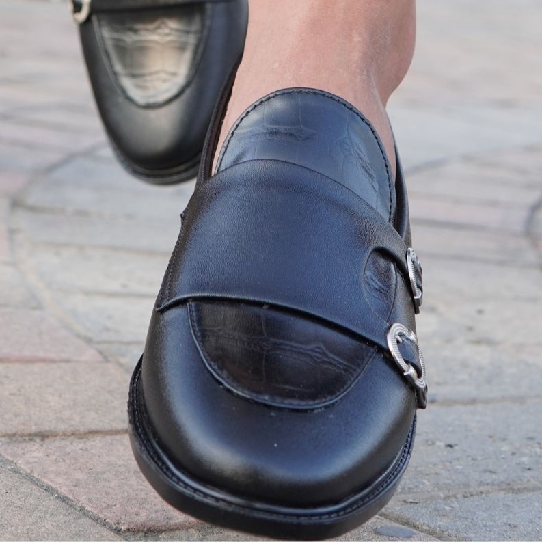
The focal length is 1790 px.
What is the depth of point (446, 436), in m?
0.868
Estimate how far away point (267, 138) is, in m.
0.782
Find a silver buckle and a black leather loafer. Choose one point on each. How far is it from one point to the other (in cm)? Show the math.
Silver buckle: at (405, 366), depth ≈ 73.5 cm
Black leather loafer: at (284, 329), depth ≈ 72.0 cm
Gap across the image ≈ 5.3 cm
Depth gap = 73.5 - 72.0 = 1.5 cm
Distance = √(gap across the image² + depth gap²) = √(5.3² + 1.5²) = 5.5 cm
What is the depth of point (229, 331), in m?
0.721
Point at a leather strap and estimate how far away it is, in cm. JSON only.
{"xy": [285, 247], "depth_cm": 74.0}
